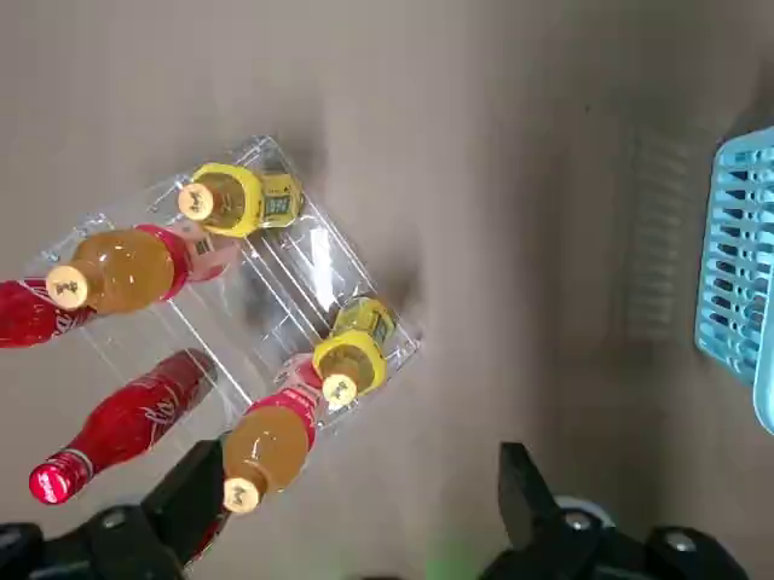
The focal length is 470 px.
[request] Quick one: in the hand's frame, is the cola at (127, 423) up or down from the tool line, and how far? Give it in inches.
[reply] down 2.5in
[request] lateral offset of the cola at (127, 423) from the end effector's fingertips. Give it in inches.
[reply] left 7.2in
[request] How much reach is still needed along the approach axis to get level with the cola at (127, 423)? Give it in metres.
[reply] 0.172m
